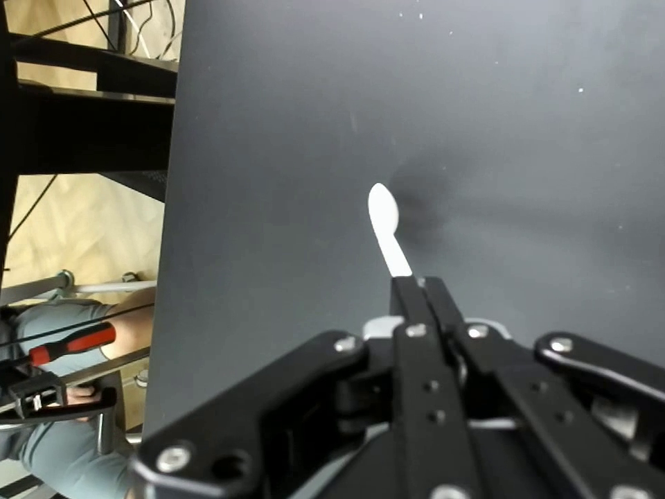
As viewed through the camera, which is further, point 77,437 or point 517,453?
point 77,437

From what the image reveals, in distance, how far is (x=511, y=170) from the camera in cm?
26.4

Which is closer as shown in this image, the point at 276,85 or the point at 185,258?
the point at 276,85

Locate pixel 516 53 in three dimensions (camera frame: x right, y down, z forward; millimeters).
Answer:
(92, -98, 255)

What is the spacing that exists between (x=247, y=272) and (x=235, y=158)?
0.089m

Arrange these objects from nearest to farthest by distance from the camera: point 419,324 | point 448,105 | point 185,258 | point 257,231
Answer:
point 419,324 < point 448,105 < point 257,231 < point 185,258

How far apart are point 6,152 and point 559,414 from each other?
501mm

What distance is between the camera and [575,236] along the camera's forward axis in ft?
0.816

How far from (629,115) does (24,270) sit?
9.491 feet

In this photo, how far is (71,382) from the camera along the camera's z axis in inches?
20.24

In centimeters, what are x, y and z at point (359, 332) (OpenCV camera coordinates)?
(1.8, 5.5, 33.8)

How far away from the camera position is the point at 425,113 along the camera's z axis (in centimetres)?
29.0

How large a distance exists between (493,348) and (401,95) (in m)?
0.210

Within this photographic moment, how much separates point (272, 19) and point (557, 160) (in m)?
0.214

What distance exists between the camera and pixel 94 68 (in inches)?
35.81

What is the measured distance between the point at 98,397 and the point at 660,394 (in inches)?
26.10

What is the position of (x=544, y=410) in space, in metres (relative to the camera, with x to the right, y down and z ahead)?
(0.038, 0.029, 0.091)

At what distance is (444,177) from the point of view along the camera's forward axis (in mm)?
288

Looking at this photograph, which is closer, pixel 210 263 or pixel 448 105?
pixel 448 105

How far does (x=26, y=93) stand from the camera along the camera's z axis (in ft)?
1.530

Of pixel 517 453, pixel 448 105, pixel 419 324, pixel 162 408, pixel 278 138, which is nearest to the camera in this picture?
pixel 517 453

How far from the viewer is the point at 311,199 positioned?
351 mm

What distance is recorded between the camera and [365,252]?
32.8cm
